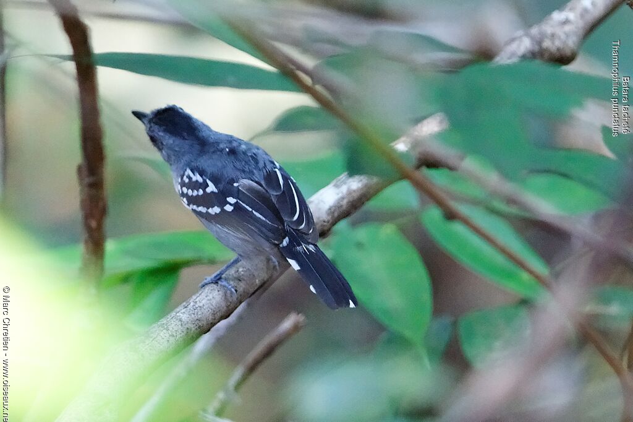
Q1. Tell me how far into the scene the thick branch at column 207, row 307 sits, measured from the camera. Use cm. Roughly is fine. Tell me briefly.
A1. It's roughly 40 cm from the lens.

